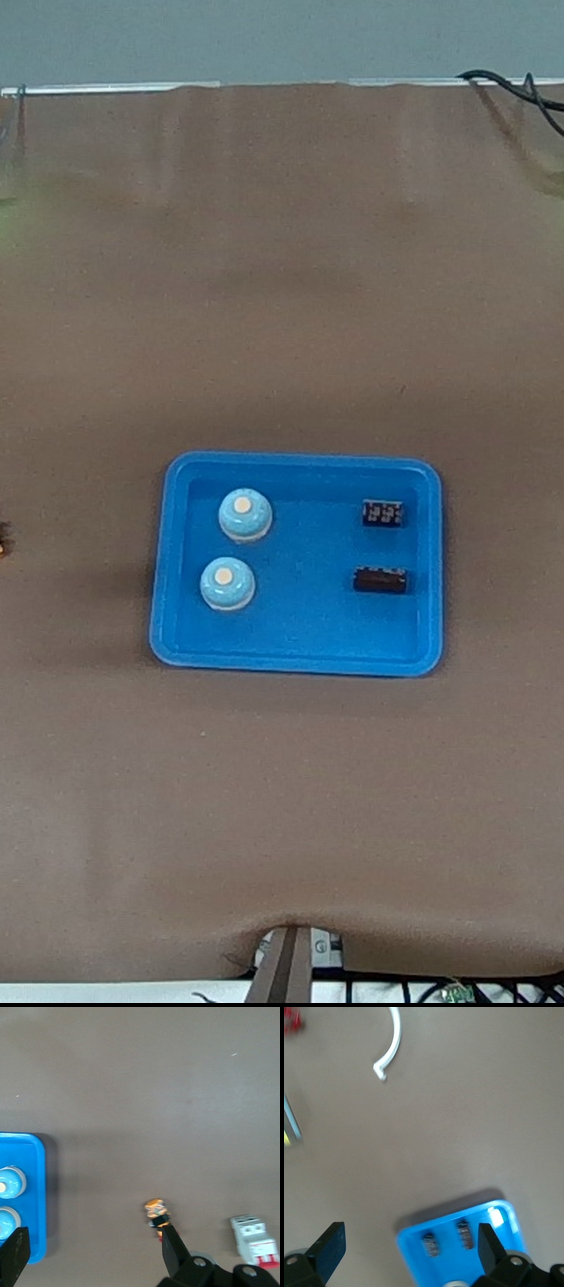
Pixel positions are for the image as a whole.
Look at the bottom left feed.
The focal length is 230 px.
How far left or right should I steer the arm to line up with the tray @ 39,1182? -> left by 119 millimeters
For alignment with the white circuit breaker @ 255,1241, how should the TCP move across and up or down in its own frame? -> right by 248 millimeters, then down by 115 millimeters
